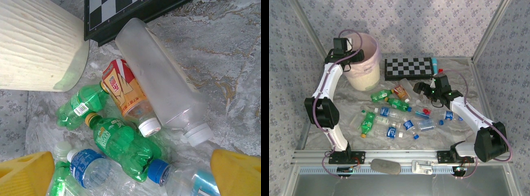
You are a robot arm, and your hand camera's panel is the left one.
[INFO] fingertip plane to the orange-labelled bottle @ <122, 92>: 154 mm
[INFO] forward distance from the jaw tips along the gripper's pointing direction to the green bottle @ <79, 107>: 211 mm
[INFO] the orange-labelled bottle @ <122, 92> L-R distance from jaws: 13 mm to the left
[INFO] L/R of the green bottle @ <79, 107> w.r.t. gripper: left
